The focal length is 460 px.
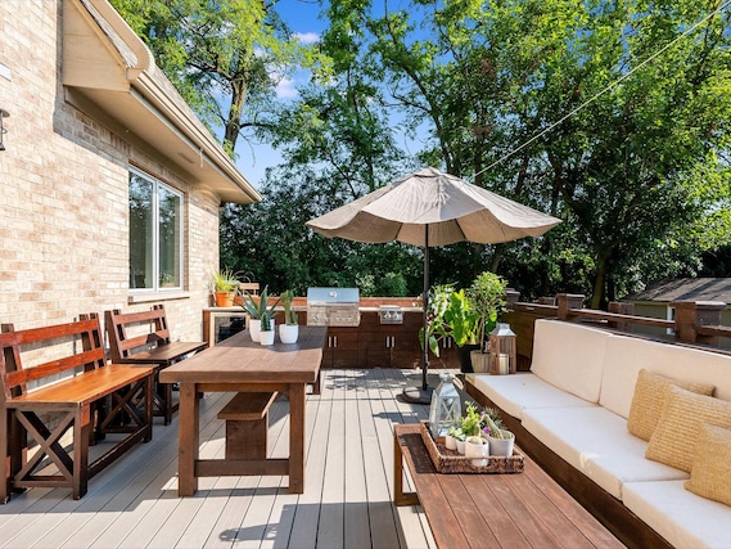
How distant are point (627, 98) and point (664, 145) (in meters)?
1.27

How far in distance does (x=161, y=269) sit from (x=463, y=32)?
359 inches

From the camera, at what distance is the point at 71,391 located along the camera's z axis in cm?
260

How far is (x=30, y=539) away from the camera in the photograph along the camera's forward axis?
2085 mm

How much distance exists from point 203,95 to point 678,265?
11500 mm

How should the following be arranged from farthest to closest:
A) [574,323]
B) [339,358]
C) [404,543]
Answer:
1. [339,358]
2. [574,323]
3. [404,543]

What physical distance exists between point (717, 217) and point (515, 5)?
20.6 feet

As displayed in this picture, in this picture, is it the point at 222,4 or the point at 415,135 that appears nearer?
the point at 222,4

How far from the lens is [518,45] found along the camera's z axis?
9923 millimetres

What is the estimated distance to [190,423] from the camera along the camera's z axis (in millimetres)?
2528

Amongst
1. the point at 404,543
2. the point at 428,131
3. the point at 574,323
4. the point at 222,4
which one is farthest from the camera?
the point at 428,131

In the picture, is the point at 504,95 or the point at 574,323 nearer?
the point at 574,323

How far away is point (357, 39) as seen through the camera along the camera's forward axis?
12.0m

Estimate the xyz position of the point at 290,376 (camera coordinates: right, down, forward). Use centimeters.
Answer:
(-39, 53, 241)

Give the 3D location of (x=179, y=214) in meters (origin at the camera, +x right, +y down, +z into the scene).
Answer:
(-2.24, -0.73, 5.57)

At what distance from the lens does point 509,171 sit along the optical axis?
416 inches

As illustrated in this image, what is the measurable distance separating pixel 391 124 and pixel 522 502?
1132 centimetres

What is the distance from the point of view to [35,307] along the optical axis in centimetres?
278

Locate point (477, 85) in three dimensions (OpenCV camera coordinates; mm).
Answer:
(2450, -4143, 10198)

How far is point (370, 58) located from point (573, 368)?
424 inches

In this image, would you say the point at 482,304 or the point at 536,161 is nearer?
the point at 482,304

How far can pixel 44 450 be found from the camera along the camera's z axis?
2.42 meters

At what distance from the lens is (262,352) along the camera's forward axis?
2.96 meters
